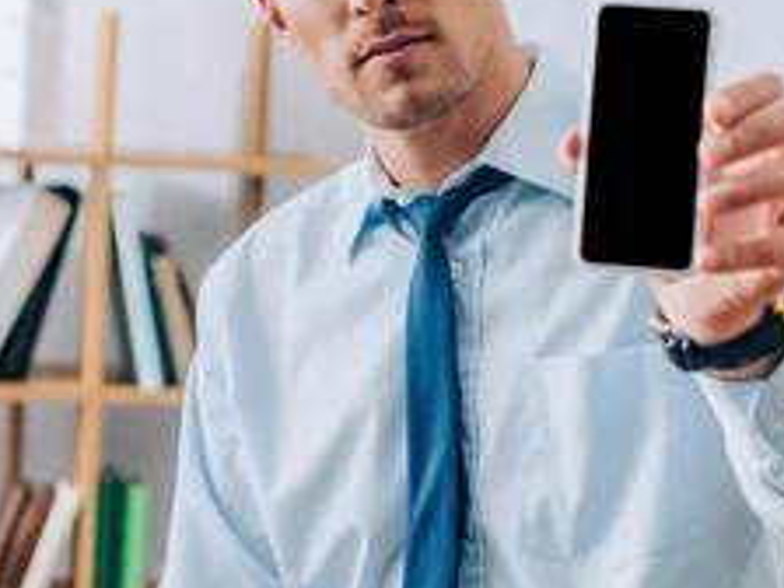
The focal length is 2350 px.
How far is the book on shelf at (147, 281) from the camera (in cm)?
341.4
